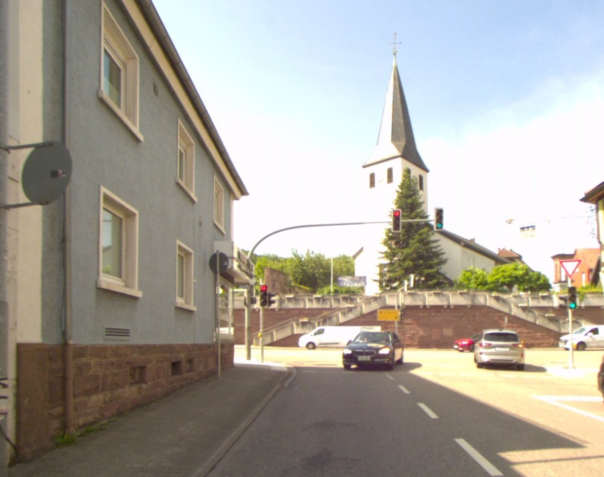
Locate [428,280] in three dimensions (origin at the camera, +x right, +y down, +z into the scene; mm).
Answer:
(13245, 4404, 44880)

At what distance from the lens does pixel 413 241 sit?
150 ft

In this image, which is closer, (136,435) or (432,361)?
(136,435)

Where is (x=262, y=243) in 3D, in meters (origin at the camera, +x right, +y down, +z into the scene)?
(-1.70, 0.31, 20.36)

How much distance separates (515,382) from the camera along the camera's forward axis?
12.6 meters

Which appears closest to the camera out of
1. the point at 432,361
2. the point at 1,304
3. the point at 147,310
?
the point at 1,304

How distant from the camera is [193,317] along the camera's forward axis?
11.1 m

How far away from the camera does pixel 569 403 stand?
8.62 m

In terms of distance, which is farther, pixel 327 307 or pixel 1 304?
pixel 327 307

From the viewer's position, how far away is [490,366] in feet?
48.0

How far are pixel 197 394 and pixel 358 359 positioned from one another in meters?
7.57

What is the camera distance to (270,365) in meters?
18.0

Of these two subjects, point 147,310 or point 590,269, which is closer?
point 147,310

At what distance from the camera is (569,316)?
40.2m

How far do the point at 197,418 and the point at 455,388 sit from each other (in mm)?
6962

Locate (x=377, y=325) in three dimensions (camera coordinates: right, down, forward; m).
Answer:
(6.88, 7.84, 38.79)

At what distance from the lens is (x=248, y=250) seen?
64.6 ft

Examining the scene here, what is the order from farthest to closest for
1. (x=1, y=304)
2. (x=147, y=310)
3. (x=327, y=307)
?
(x=327, y=307) → (x=147, y=310) → (x=1, y=304)

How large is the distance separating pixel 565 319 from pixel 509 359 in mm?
27995

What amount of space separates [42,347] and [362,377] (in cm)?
1045

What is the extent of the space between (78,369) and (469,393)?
8432 mm

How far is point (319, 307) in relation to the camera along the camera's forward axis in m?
42.3

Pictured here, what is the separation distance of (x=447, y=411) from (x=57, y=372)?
21.2 ft
